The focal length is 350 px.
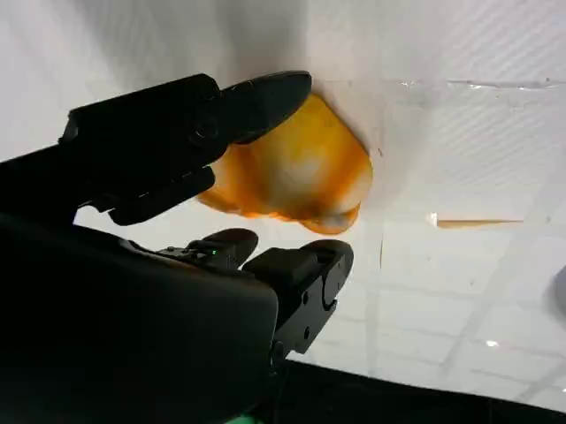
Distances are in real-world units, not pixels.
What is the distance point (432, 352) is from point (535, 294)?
170 millimetres

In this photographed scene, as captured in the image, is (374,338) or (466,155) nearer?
(466,155)

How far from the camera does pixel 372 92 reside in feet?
0.511

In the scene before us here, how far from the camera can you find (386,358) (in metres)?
0.433

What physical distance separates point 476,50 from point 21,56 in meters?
0.240

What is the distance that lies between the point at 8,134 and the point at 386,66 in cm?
28.5

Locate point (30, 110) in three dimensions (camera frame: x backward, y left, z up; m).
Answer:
(-0.238, 0.175, 0.073)

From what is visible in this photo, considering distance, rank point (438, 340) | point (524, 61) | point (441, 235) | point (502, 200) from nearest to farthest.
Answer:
point (524, 61) → point (502, 200) → point (441, 235) → point (438, 340)

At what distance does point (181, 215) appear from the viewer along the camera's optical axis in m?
0.278

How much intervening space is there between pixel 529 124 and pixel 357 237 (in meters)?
0.125

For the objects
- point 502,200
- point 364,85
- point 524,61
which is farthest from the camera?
point 502,200

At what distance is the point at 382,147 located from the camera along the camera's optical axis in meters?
0.179

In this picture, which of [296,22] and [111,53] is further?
[111,53]

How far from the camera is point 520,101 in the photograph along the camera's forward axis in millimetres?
141

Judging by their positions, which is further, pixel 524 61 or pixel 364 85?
pixel 364 85

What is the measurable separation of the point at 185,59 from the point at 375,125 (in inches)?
3.90

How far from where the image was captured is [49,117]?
9.38 inches

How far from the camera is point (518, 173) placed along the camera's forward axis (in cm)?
16.8

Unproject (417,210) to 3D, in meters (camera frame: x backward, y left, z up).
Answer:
(-0.208, -0.081, 0.003)

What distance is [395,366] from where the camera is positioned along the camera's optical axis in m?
0.454

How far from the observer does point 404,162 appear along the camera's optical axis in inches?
7.17

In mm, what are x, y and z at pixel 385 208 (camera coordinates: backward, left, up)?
(-214, -63, 5)

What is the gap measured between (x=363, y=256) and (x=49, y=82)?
240 millimetres
